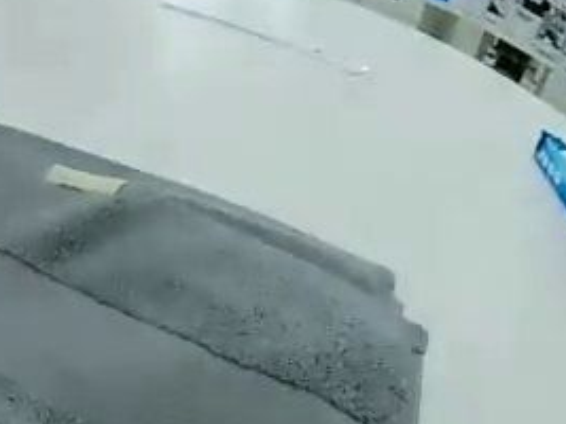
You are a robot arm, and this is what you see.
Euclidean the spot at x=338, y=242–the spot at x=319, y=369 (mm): 97
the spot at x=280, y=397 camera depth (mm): 127
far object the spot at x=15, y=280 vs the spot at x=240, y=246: spot at x=240, y=246
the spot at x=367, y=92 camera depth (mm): 447
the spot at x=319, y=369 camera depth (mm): 138
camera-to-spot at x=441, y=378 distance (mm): 177
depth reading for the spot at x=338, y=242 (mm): 228
